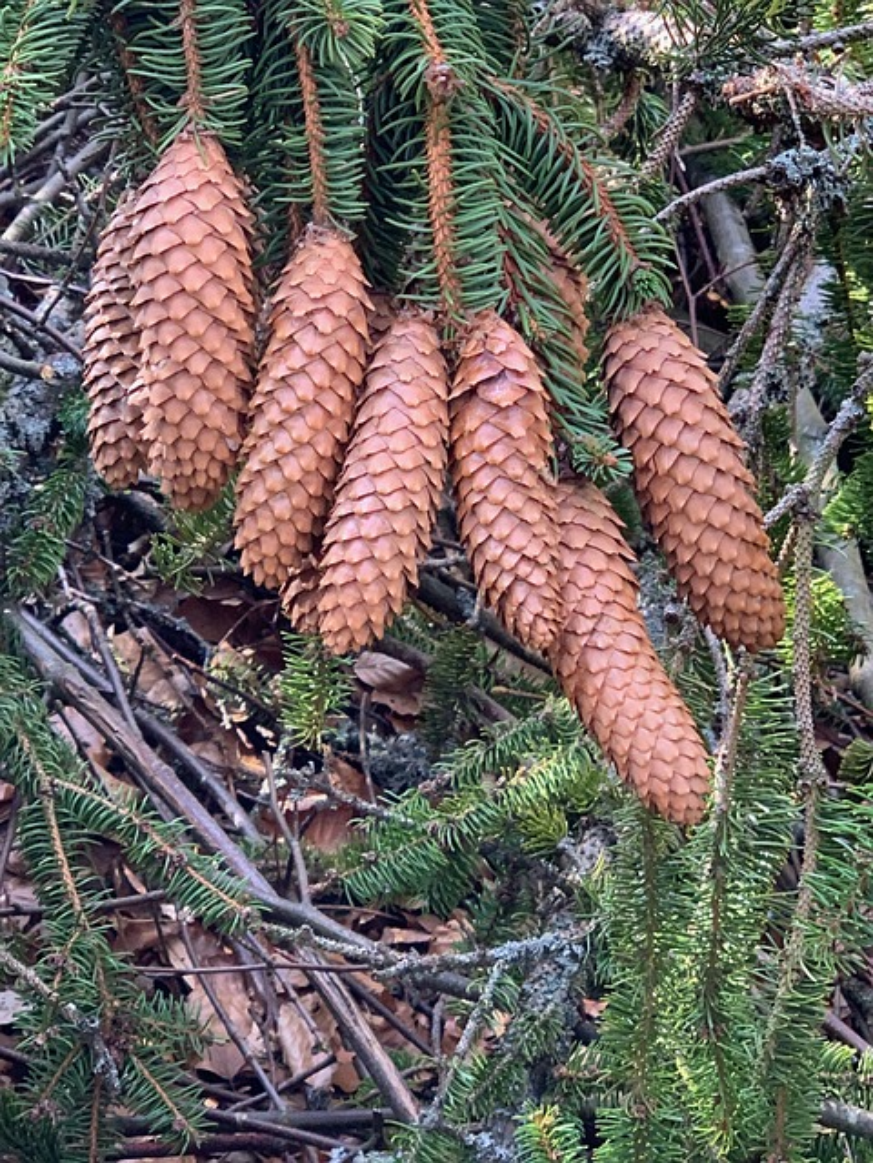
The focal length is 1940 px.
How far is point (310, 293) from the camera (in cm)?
67.3
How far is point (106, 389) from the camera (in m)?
0.711
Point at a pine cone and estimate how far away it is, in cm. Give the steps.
Location: (195, 318)
Edge pixels: (188, 133), (195, 507)
Size in pixels = √((195 - 188)² + (507 - 133)²) = 374 px
Actual size ≈ 12.7 cm
Depth = focal length · actual size / size in pixels = 1940 · 12.7 / 374 = 65.9 cm
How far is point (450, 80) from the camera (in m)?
0.692
